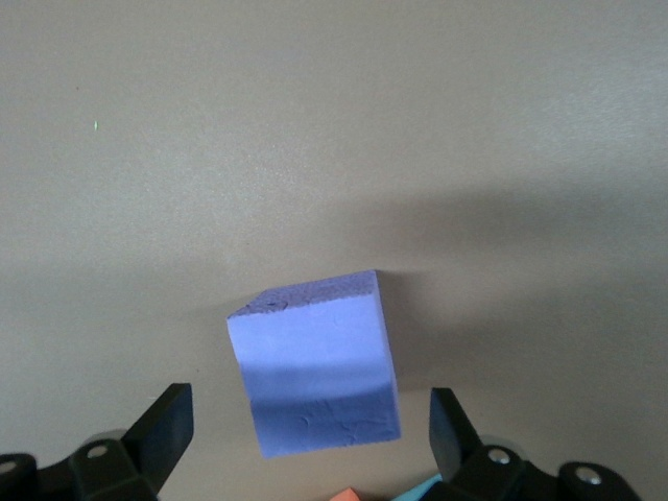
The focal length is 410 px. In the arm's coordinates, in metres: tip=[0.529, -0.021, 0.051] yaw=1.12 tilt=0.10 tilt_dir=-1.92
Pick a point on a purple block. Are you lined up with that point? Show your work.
Purple block: at (309, 341)
Going straight down, the gripper lands at: (312, 407)
Error right in the image ~ 0.000 m
Error up in the image ~ 0.028 m
Image right, in the arm's axes = (cos(yaw), sin(yaw)) = (cos(1.12), sin(1.12)) = (0.436, 0.900)
Image up, in the arm's axes = (-sin(yaw), cos(yaw)) = (-0.900, 0.436)
Move = error right * image right + error up * image up = 0.000 * (0.436, 0.900) + 0.028 * (-0.900, 0.436) = (-0.025, 0.012) m
New position = tip + move = (0.529, -0.021) + (-0.025, 0.012) = (0.504, -0.009) m
Distance to move = sqrt((-0.025)**2 + 0.012**2) = 0.028 m
Lined up (within 0.02 m)? 0.028 >= 0.02, so no
